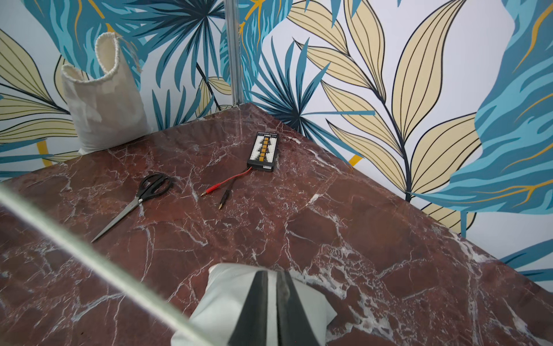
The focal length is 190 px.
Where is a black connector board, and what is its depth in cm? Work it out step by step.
Position in the image: (262, 160)
Endpoints: (251, 148), (276, 153)
Size in pixels = sqrt((276 - 251)**2 + (153 - 148)**2) = 25 px
Actual size ~ 6.8 cm
Depth = focal length * actual size / size in pixels = 190 * 6.8 / 25 = 51.7 cm
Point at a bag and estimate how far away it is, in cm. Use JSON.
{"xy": [104, 102], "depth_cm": 36.0}
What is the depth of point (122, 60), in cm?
36.7
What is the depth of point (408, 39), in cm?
34.7
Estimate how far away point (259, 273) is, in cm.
9.0
